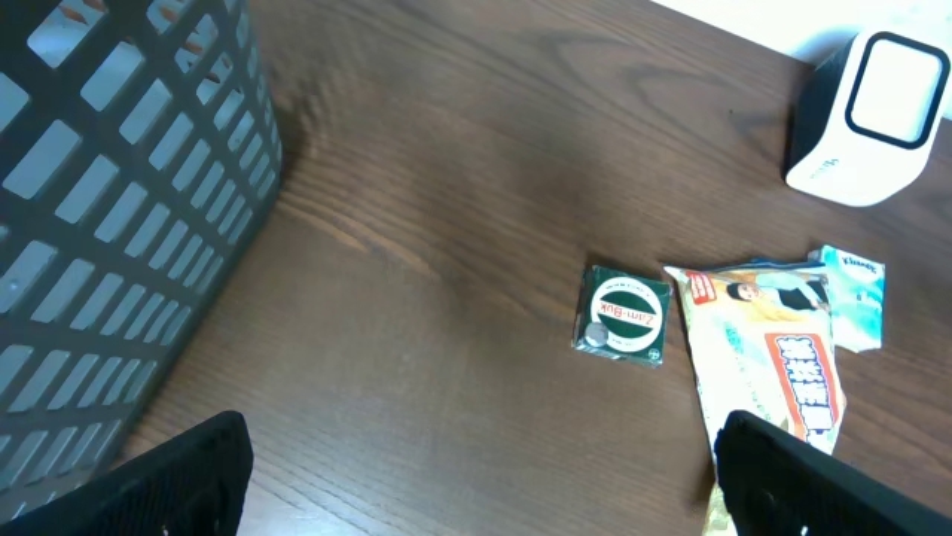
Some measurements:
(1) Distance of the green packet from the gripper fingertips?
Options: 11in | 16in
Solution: 11in
